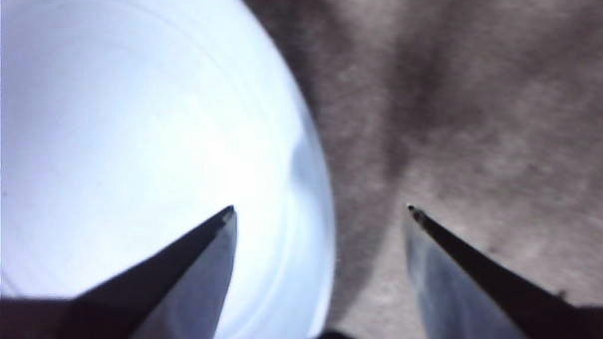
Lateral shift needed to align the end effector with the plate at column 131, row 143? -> Left: 73 mm.
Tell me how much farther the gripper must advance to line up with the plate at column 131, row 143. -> 41 mm.
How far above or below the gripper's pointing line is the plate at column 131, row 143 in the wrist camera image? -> Up: 7 mm.
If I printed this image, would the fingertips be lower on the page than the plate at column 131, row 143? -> Yes.
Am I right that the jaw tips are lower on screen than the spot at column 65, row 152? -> Yes.
